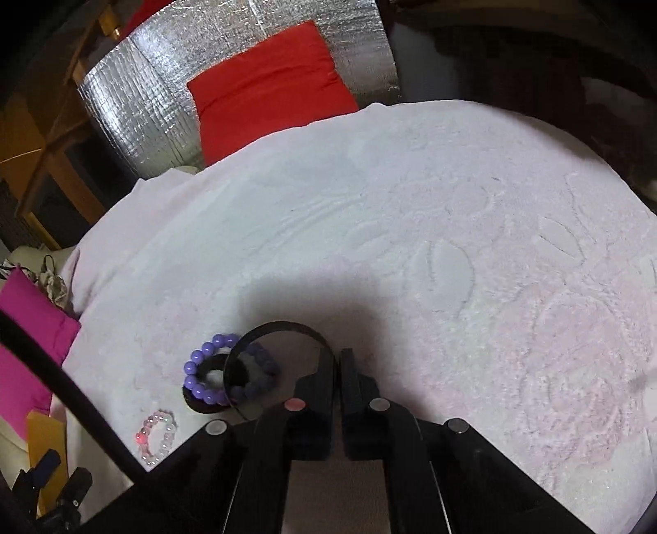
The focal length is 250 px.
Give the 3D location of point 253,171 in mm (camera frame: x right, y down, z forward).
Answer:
(-123, -184, 348)

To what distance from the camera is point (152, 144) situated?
613mm

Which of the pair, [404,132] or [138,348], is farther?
[404,132]

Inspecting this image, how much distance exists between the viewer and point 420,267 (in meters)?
0.154

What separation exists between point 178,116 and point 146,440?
0.891 meters

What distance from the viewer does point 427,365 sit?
0.118 m

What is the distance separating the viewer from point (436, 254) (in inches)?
6.11

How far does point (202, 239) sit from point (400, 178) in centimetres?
22.7

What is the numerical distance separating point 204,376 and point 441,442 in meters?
0.140

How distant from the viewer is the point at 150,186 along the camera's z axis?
15.95 inches

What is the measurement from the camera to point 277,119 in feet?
1.555

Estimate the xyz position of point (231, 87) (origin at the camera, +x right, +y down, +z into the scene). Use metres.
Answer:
(-0.269, -0.533, 0.467)

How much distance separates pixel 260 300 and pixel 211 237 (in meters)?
0.138

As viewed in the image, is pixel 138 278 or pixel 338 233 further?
pixel 138 278

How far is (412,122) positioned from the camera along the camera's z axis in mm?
303

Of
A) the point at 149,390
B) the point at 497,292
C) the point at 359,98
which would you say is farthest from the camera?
the point at 359,98

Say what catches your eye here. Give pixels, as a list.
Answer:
- thin black bangle [283,329]
- purple bead bracelet [205,378]

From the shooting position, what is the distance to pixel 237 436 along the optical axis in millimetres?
66
